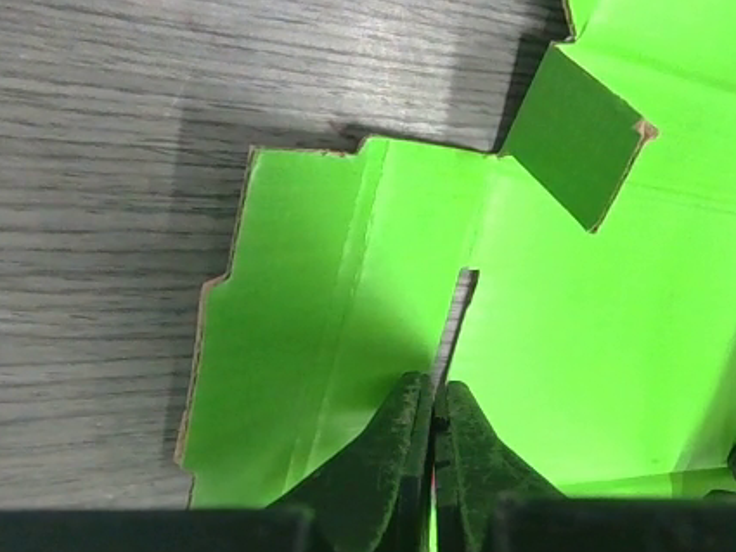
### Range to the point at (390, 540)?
Approx. 2.8 inches

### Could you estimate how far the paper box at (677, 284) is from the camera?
Approx. 6.6 inches

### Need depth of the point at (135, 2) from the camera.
Approx. 4.2 inches

